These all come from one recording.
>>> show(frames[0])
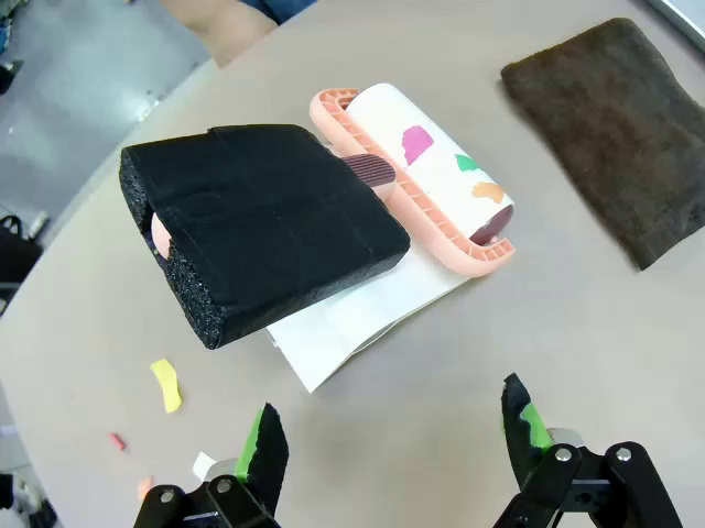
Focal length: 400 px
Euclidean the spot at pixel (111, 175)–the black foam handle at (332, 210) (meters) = 0.27
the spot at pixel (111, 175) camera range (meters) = 0.31
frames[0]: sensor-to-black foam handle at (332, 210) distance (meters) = 0.14
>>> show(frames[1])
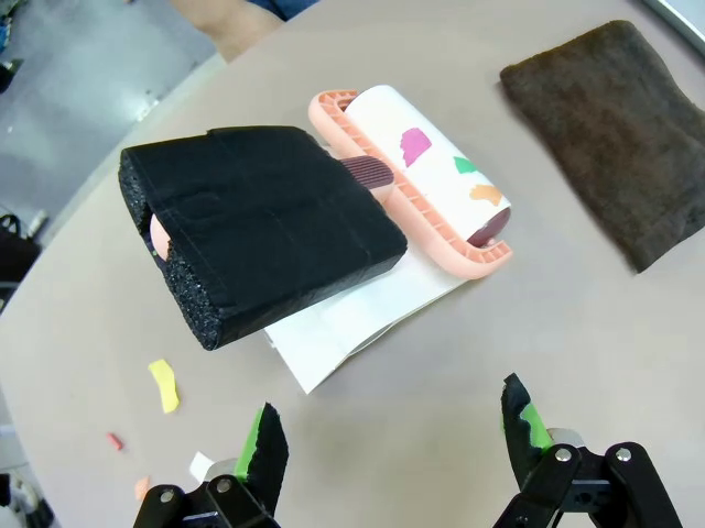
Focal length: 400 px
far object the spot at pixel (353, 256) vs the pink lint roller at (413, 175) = pink lint roller at (413, 175)
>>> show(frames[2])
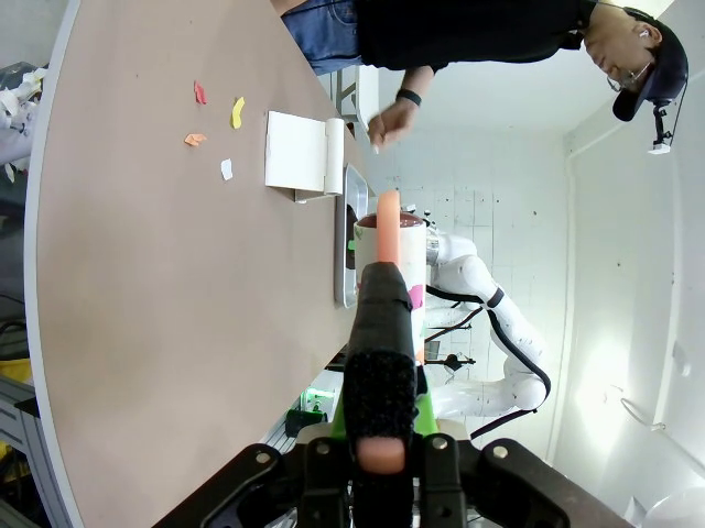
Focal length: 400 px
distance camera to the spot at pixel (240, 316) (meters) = 0.44
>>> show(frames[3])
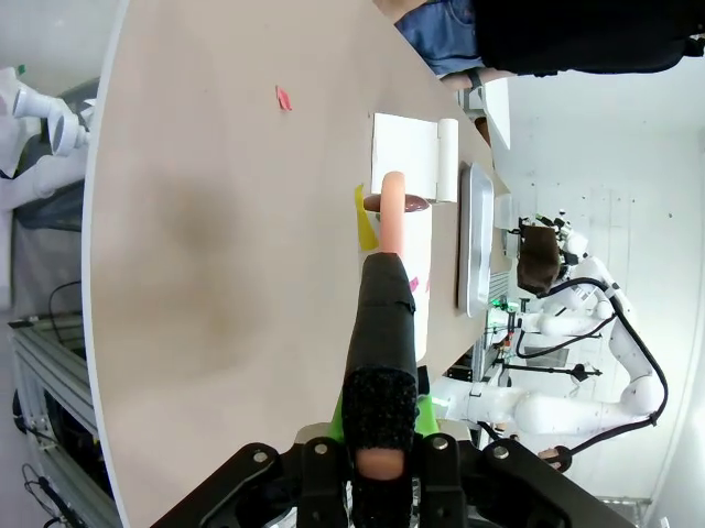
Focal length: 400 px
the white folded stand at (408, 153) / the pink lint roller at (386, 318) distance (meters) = 0.40
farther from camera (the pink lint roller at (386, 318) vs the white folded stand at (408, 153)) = white folded stand
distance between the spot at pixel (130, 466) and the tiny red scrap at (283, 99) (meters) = 0.31
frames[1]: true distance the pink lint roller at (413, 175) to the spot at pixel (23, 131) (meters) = 1.53
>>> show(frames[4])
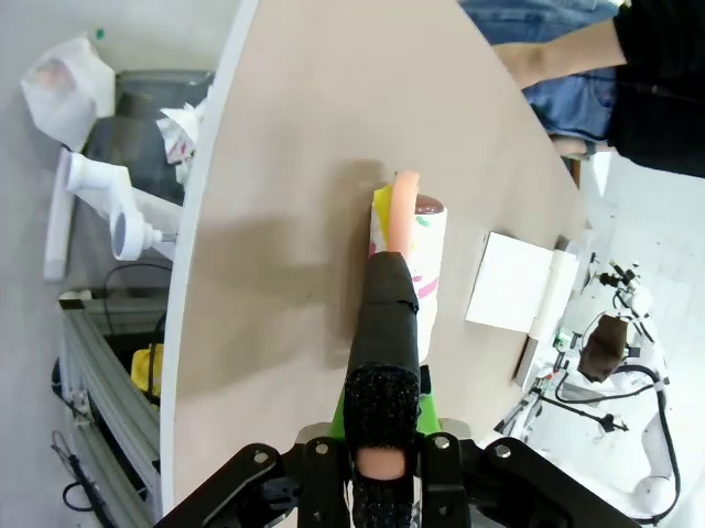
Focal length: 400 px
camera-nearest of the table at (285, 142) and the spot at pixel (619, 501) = table at (285, 142)
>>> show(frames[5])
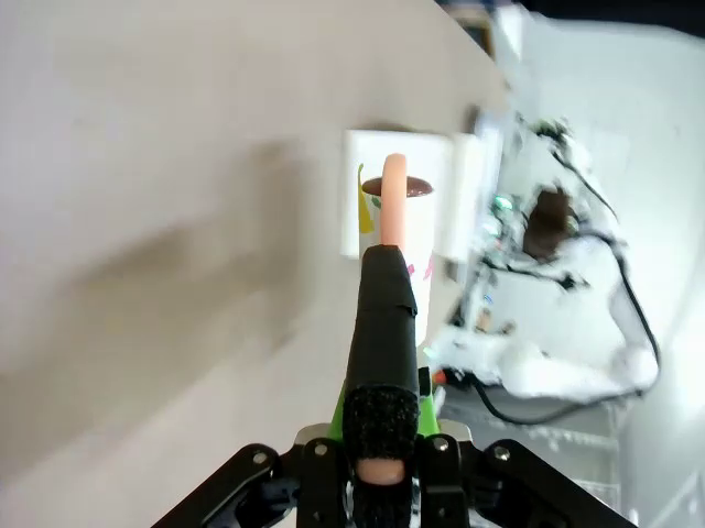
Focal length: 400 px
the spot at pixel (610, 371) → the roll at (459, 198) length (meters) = 0.90
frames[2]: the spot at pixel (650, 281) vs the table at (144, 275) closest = table at (144, 275)
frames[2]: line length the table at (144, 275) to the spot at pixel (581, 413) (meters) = 3.74
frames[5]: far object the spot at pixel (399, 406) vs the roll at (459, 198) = roll at (459, 198)
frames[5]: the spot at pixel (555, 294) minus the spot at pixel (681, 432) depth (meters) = 1.43
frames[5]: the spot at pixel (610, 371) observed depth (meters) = 0.90
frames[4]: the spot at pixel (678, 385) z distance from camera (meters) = 2.71
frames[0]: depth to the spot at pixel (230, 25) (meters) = 0.36
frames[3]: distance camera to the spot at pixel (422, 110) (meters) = 0.63
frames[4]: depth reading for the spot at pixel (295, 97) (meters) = 0.17
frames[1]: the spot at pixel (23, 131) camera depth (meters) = 1.02
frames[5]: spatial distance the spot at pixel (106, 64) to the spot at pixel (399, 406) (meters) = 0.15
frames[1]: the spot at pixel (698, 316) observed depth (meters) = 0.20
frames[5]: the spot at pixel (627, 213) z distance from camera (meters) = 3.07
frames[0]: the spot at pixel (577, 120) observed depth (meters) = 0.23
